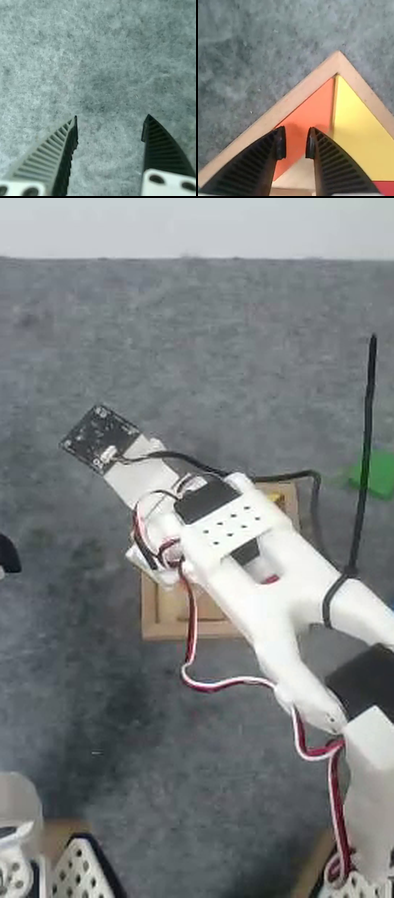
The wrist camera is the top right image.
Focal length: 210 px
Please report the distance between the lens and the square wooden tray near x=302, y=92.
129 mm
Depth reading at point x=336, y=76?
131 mm
I need to know if point x=216, y=52 is closer than 290 mm to the camera.
yep
